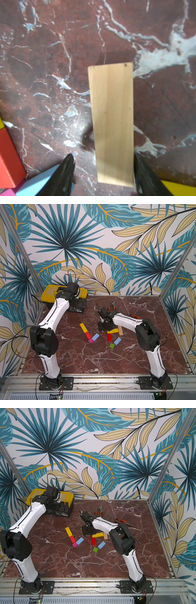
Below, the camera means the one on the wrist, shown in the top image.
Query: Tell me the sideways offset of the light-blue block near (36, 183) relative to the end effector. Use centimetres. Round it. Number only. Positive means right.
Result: -7
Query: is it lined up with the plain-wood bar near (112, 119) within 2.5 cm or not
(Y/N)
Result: N
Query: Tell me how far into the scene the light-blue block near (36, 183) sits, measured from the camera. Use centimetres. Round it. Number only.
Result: 11
